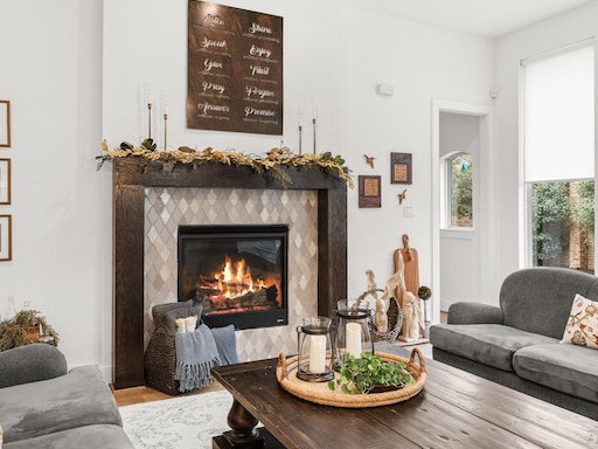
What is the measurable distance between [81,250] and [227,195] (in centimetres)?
116

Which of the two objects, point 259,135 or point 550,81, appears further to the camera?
point 550,81

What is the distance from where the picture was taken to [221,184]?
3.89m

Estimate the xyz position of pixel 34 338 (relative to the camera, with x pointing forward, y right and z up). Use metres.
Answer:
(3.39, -1.73, -0.75)

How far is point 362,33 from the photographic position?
4.91m

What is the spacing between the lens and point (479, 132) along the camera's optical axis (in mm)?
5749

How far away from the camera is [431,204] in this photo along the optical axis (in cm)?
525

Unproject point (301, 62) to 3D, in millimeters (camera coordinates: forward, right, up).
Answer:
(4400, 26, 1392)

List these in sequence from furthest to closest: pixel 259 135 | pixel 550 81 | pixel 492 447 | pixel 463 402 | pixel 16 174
1. pixel 550 81
2. pixel 259 135
3. pixel 16 174
4. pixel 463 402
5. pixel 492 447

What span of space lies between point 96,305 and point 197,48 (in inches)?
82.4

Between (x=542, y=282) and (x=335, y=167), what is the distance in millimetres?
1818

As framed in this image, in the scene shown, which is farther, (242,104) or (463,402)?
(242,104)

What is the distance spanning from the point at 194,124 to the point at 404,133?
2.19m

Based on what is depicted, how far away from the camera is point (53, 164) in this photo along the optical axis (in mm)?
3670

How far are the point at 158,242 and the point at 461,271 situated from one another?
147 inches

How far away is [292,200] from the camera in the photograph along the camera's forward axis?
14.5 feet

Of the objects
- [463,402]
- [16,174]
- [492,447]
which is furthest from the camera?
[16,174]

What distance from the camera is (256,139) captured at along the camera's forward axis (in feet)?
13.9

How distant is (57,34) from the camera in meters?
3.69

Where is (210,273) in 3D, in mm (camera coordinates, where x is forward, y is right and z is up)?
(4148, -712, -392)

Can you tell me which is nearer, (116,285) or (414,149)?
(116,285)

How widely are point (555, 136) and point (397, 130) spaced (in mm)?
1566

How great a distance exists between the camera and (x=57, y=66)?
3.70 metres
